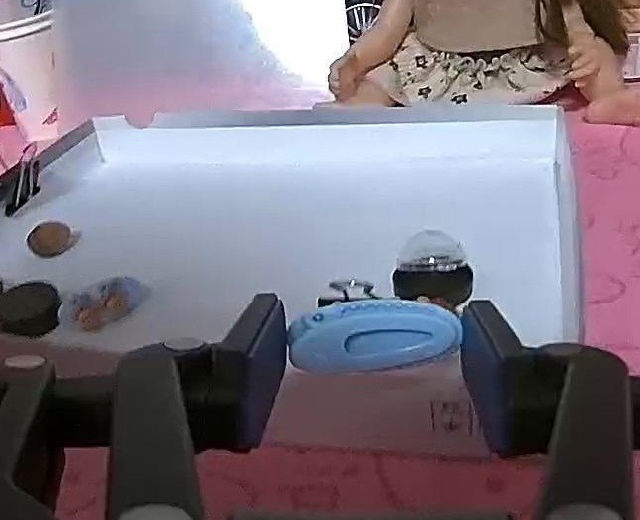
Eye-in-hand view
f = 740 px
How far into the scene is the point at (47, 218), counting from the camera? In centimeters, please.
Somewhere near 40.8 centimeters.
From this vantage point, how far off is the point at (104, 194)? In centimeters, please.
Somewhere near 43.2 centimeters.
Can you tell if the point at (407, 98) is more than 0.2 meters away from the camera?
yes
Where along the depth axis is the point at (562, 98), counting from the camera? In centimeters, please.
It's 47.7 centimeters away.
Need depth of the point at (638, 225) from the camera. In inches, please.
Looks like 13.0 inches.
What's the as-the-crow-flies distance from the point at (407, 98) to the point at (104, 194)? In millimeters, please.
Straight line: 217 millimeters.
